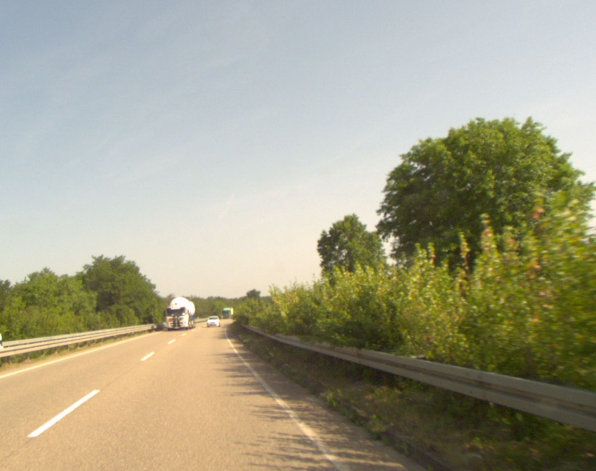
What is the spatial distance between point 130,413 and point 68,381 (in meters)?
5.51

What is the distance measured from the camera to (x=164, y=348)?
78.4 ft

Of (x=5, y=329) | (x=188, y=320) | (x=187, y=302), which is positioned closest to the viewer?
(x=5, y=329)

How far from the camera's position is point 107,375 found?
13.3 meters

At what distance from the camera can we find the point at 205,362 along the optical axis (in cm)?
1669

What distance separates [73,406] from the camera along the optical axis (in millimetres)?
8388

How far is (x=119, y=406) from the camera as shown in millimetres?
8480

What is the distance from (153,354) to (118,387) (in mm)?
10094

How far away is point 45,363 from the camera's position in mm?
17426

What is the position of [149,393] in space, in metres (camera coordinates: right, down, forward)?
(-3.48, 3.39, 10.07)

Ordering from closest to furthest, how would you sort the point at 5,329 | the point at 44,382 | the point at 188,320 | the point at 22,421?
1. the point at 22,421
2. the point at 44,382
3. the point at 5,329
4. the point at 188,320

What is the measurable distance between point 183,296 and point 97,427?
53.5 meters

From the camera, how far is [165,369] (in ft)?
48.5

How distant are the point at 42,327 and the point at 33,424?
21925 millimetres

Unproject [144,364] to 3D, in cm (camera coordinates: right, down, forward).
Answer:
(-584, 447, 1640)

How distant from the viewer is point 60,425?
6895 millimetres

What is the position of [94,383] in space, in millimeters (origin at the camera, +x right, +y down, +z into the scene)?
(-5576, 3750, 11697)

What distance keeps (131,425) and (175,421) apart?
2.40ft

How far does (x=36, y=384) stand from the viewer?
1146cm

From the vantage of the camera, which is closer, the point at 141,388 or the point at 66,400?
the point at 66,400

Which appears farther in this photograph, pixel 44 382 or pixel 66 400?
pixel 44 382

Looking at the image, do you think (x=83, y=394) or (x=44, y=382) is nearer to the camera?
(x=83, y=394)

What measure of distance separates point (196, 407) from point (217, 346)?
18200mm
